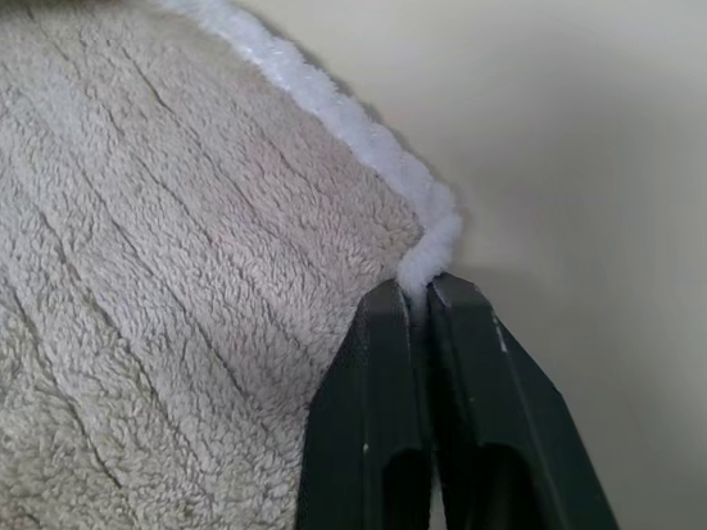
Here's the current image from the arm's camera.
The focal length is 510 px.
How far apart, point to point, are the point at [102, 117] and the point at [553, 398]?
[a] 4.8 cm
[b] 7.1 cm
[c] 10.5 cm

[c] 10.5 cm

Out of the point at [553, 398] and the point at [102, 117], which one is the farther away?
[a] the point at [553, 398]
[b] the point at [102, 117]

[b] the point at [102, 117]

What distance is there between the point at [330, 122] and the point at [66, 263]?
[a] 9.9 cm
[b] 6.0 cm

[b] 6.0 cm

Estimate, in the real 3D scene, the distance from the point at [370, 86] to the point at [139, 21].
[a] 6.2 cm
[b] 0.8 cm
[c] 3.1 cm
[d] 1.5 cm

[a] 6.2 cm

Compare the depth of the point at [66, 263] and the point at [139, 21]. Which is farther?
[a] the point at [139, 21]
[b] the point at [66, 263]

[a] the point at [139, 21]

